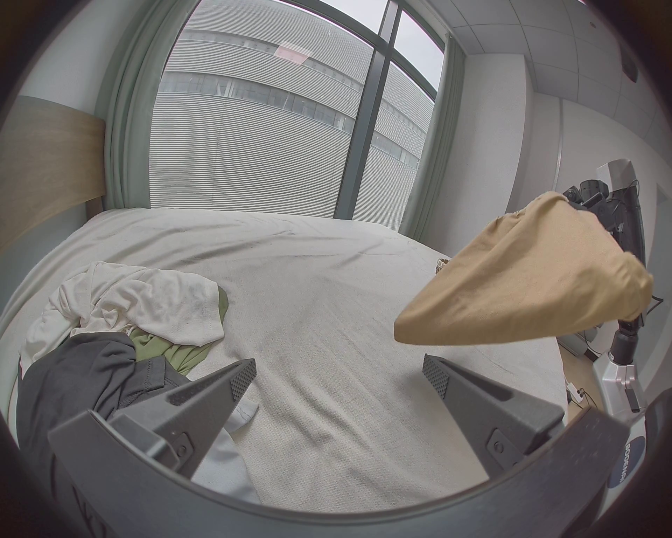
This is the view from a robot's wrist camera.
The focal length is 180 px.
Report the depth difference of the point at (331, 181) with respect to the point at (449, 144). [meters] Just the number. -0.21
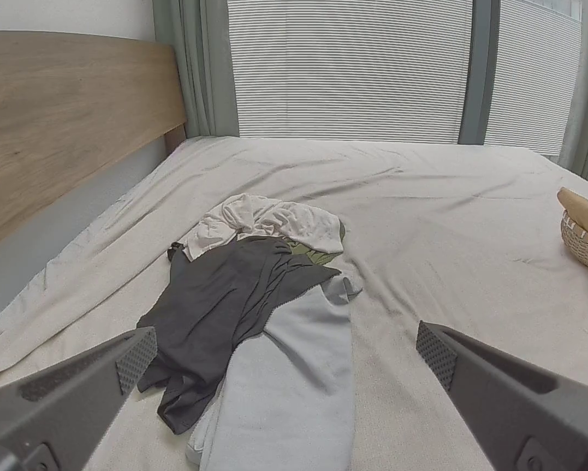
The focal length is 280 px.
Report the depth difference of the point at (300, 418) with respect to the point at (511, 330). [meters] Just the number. -0.11
